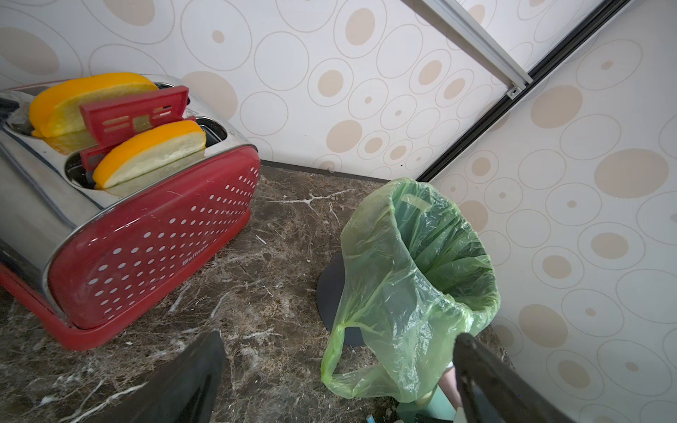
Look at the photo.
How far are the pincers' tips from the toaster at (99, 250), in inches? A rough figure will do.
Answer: approx. 8 inches
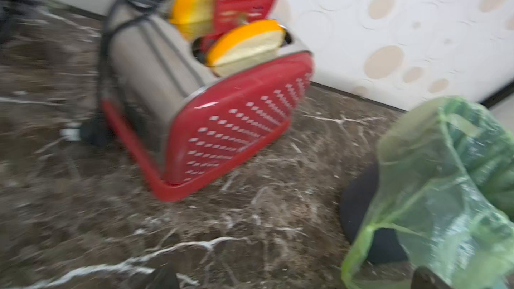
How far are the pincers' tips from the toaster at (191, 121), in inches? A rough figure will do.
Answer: approx. 7 inches
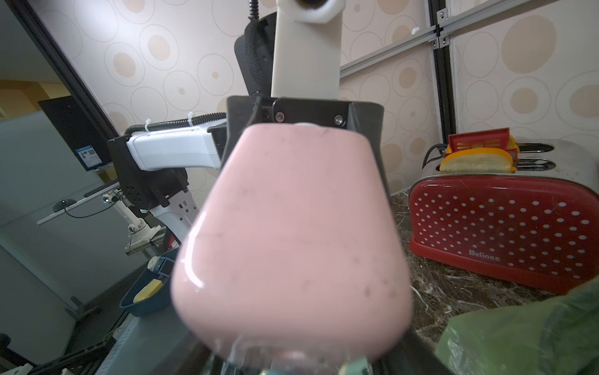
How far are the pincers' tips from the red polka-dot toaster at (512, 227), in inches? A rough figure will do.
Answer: approx. 16 inches
